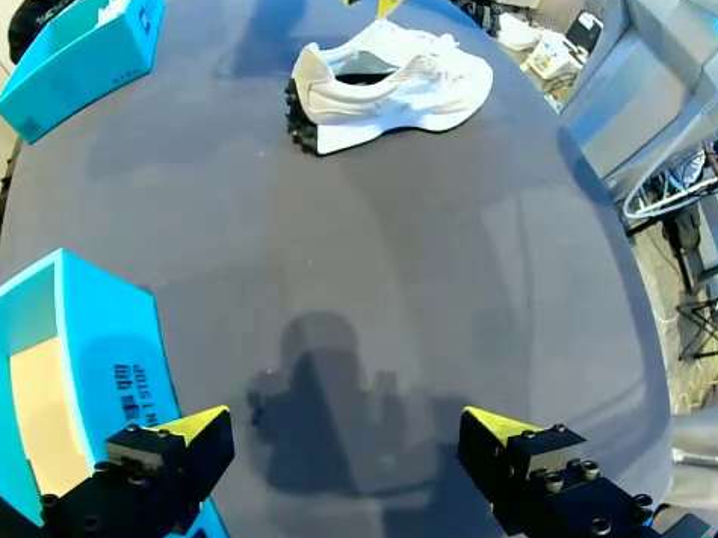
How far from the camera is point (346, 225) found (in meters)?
0.325

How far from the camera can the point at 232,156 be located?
33.9 cm

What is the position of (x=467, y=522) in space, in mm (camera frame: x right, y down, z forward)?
(118, 261, 242)

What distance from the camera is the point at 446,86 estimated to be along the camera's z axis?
0.331 metres

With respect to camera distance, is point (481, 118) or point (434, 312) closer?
point (434, 312)

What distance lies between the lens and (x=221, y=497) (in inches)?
9.02

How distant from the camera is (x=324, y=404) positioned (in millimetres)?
270

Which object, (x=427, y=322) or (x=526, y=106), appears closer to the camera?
(x=427, y=322)

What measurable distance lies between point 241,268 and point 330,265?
89 millimetres

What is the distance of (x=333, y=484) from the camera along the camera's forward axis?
0.810 ft

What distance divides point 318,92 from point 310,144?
71 mm

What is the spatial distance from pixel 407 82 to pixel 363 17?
13.10 inches

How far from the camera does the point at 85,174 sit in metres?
0.318

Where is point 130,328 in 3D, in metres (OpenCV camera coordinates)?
(-0.194, 0.048, 0.219)

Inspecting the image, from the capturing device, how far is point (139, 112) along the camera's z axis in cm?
35.6

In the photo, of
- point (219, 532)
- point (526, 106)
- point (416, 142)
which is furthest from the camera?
point (526, 106)

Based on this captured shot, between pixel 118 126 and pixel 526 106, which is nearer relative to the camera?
pixel 118 126

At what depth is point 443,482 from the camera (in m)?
0.255

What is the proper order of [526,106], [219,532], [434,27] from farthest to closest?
[434,27], [526,106], [219,532]

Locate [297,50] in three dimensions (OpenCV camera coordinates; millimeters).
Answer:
(-93, -347, 413)

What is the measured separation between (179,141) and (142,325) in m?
0.242

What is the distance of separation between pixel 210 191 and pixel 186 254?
0.254 feet

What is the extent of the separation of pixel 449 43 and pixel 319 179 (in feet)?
0.782
